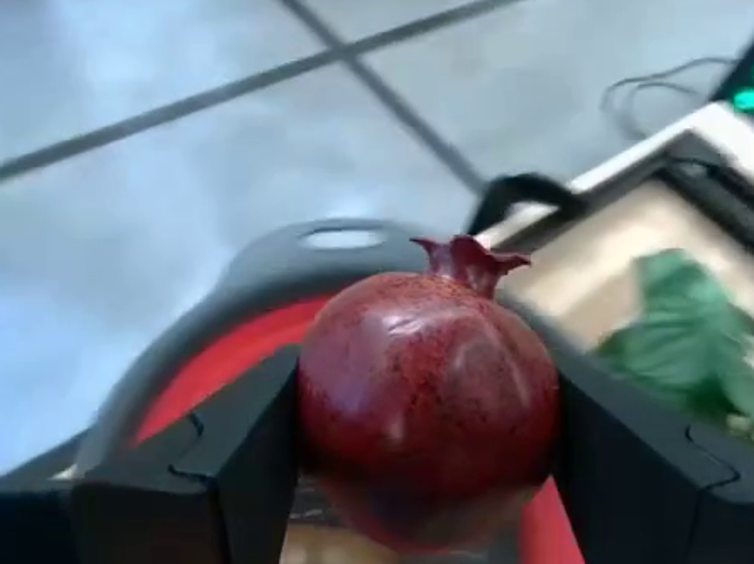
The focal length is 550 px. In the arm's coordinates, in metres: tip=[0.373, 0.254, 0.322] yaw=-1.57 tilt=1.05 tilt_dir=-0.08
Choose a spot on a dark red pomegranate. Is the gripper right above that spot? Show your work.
Dark red pomegranate: pixel (430, 399)
Going straight down, the gripper lands at: (422, 382)
Gap right in the image ~ -0.005 m
Gap up in the image ~ -0.016 m
Image right, in the arm's axes = (cos(yaw), sin(yaw)) = (cos(-1.57), sin(-1.57)) = (0.001, -1.000)
Image up, in the arm's axes = (-sin(yaw), cos(yaw)) = (1.000, 0.001)
Move = gap right * image right + gap up * image up = -0.005 * (0.001, -1.000) + (-0.016) * (1.000, 0.001) = (-0.016, 0.005) m
Goal = tip + move = (0.373, 0.254) + (-0.016, 0.005) = (0.357, 0.259) m
Length of the move = sqrt((-0.016)**2 + 0.005**2) = 0.017 m
Lined up (within 0.02 m)? 0.017 < 0.02, so yes
